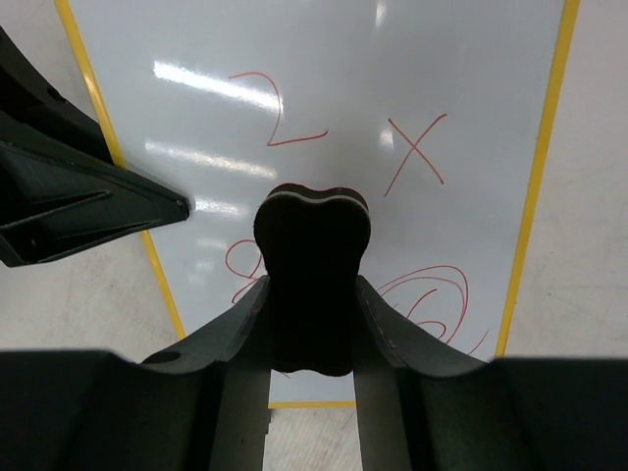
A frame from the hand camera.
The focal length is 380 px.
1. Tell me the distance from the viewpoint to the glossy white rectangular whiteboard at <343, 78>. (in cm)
17.9
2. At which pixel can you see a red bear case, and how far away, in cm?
red bear case not found
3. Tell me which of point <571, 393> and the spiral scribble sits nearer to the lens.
point <571, 393>
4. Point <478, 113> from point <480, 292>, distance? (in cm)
11.2
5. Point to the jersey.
not found
